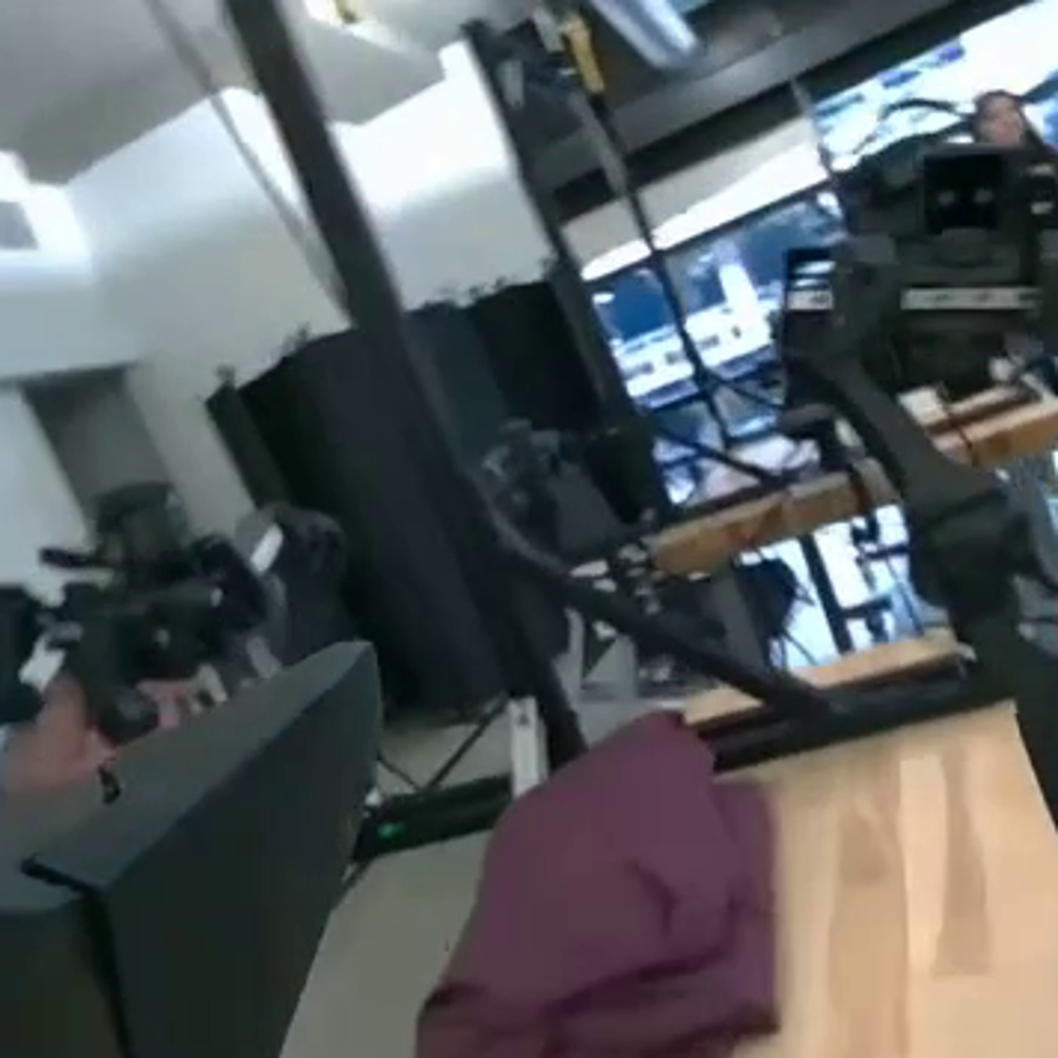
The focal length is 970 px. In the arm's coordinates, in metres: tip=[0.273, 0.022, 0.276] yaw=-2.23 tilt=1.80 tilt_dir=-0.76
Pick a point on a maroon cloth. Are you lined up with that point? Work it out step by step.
Maroon cloth: pixel (610, 976)
Spot straight below the gripper: below the picture
Offset right in the picture ≈ -0.113 m
Offset up in the picture ≈ 0.341 m
Picture right, in the arm's axes = (cos(yaw), sin(yaw)) = (cos(-2.23), sin(-2.23)) = (-0.612, -0.790)
Picture up, in the arm's axes = (-sin(yaw), cos(yaw)) = (0.790, -0.612)
Move = offset right * picture right + offset up * picture up = -0.113 * (-0.612, -0.790) + 0.341 * (0.790, -0.612) = (0.339, -0.119) m
Goal = tip + move = (0.273, 0.022) + (0.339, -0.119) = (0.612, -0.097) m
Distance to move = sqrt(0.339^2 + (-0.119)^2) = 0.359 m
Lined up (within 0.02 m)? 0.359 >= 0.02, so no
